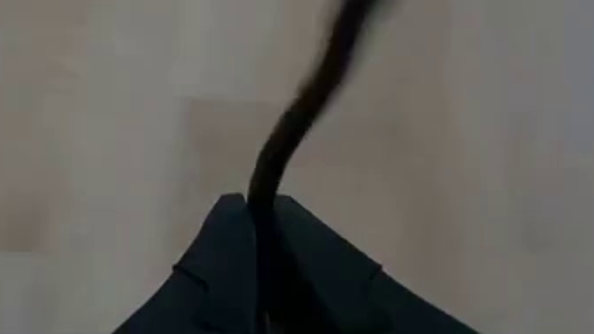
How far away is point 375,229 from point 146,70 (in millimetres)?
107

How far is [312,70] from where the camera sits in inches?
9.14

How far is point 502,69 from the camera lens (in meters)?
0.255

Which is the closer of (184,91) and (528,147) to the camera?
(184,91)

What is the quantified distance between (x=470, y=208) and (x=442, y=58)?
0.066 meters

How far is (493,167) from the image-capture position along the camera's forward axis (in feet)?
0.777

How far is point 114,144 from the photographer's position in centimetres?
20.7

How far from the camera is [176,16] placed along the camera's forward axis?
0.232 m

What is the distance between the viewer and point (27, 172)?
0.196m

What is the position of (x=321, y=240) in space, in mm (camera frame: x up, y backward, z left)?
(-11, -86, -3)

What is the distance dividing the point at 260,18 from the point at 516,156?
0.117m

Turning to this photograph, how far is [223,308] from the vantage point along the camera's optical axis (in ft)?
0.211

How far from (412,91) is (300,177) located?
0.204ft

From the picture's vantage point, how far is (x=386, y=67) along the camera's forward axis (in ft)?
0.800

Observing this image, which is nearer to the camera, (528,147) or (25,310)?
(25,310)

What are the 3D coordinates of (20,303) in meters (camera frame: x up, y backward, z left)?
(-0.046, -0.181, 0.092)

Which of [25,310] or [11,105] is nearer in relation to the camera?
[25,310]
